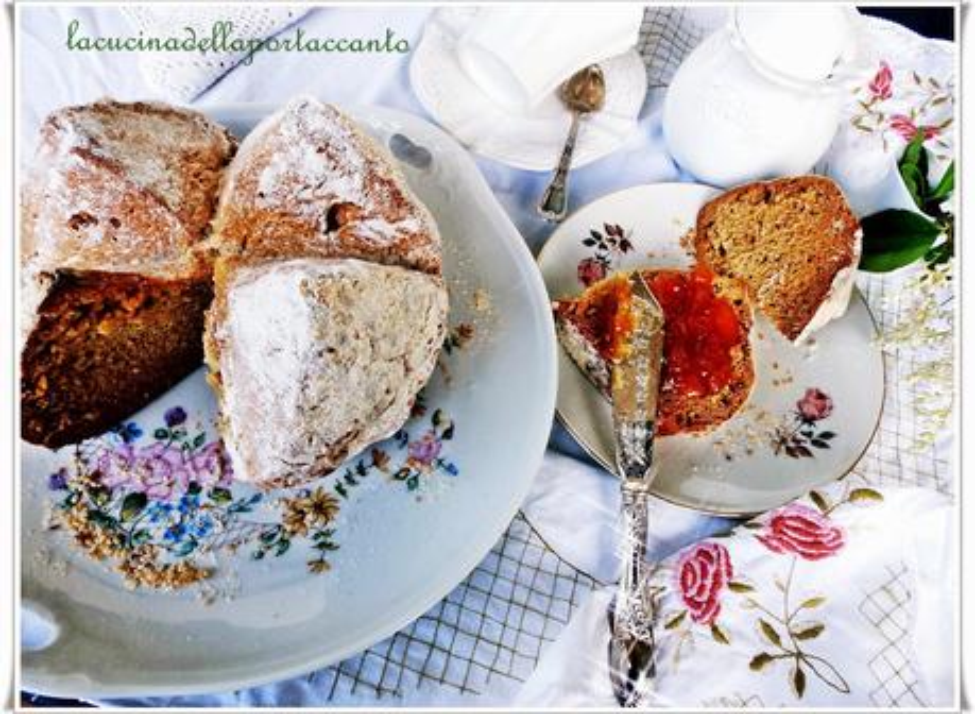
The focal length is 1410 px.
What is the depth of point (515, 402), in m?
0.650
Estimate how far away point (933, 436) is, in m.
0.686
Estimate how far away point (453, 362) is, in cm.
66.5
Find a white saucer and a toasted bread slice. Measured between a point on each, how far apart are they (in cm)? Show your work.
White saucer: pixel (780, 370), depth ≈ 69.6 cm
Toasted bread slice: pixel (685, 345), depth ≈ 66.3 cm
Gap across the image ≈ 5.3 cm
Depth gap = 69.6 - 66.3 = 3.3 cm
Total distance = √(gap across the image² + depth gap²) = √(5.3² + 3.3²) = 6.2 cm
